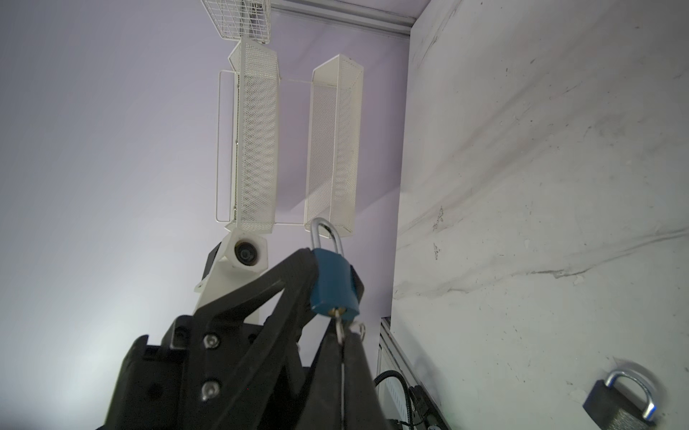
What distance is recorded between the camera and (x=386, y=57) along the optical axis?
2.036 ft

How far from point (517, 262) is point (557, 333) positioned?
2.80 inches

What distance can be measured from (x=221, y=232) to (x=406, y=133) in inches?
19.44

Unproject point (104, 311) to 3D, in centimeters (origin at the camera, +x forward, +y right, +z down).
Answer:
(55.1, -53.9, 22.3)

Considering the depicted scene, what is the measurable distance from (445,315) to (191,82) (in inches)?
26.79

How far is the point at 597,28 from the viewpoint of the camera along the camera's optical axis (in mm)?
210

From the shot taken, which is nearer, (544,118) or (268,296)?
(268,296)

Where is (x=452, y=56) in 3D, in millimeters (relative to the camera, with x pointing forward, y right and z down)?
(413, 192, -243)

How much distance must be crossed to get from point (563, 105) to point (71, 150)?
0.843 m

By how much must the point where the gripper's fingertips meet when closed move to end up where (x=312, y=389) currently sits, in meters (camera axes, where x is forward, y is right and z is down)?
(-0.027, -0.007, -0.003)

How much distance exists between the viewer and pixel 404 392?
469 millimetres

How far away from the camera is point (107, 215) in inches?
21.15

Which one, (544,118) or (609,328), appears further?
(544,118)

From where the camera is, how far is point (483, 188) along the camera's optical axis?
1.087 feet

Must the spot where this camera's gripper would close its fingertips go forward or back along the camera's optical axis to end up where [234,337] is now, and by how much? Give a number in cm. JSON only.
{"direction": "forward", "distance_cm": 2.6}

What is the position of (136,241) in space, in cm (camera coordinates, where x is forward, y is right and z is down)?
(55.0, -46.4, 7.1)

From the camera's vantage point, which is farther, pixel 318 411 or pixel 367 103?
pixel 367 103

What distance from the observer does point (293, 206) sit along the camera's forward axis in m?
0.589

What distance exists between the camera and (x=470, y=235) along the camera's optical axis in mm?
352

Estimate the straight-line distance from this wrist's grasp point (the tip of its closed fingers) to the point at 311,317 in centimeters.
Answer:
1.7

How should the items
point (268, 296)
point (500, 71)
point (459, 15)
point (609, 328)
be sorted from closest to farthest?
point (268, 296)
point (609, 328)
point (500, 71)
point (459, 15)

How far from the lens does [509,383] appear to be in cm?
27.9

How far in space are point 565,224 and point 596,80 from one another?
0.120m

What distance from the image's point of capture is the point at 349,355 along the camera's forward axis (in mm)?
79

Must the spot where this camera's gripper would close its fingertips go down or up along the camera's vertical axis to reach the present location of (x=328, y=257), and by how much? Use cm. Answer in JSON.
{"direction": "up", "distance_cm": 2.9}

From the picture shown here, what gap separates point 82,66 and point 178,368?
70.4 cm

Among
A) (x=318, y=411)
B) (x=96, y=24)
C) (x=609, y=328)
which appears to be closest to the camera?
(x=318, y=411)
